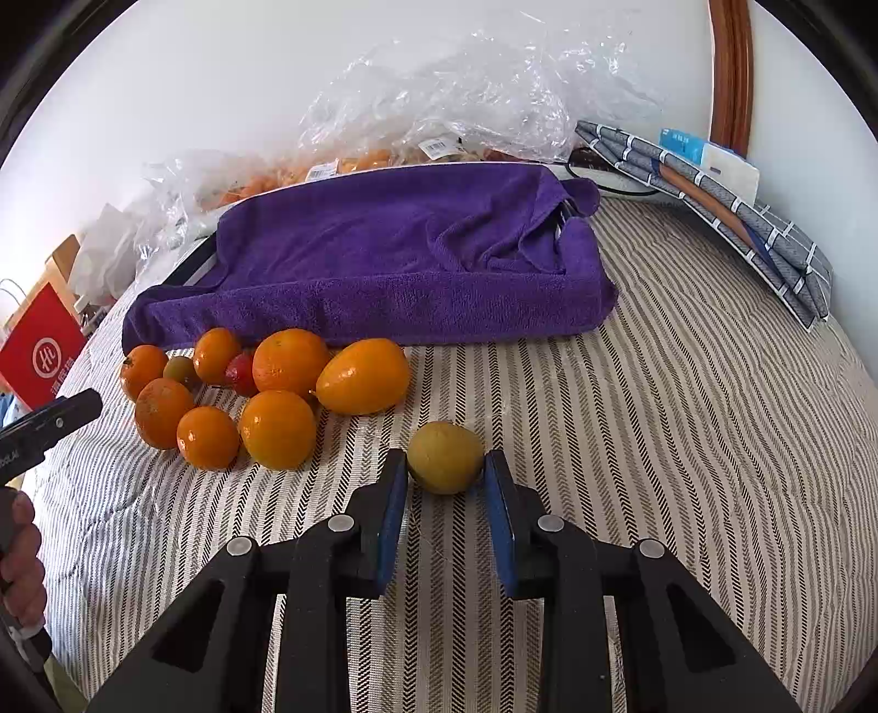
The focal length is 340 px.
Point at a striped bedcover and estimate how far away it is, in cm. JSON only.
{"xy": [708, 426], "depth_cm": 12.7}
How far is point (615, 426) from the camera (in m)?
0.14
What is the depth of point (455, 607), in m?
0.10
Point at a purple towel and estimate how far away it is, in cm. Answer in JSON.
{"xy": [418, 253], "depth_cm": 22.5}
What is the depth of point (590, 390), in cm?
14.8
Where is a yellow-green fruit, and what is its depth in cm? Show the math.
Location: (446, 456)
Edges: (408, 444), (479, 472)
Size in the image = √((479 − 408)² + (472 − 444)²) = 76 px
Real size ≈ 2.6 cm
Depth = focal length × real size ÷ size in the image = 340 × 2.6 ÷ 76 = 11.6 cm
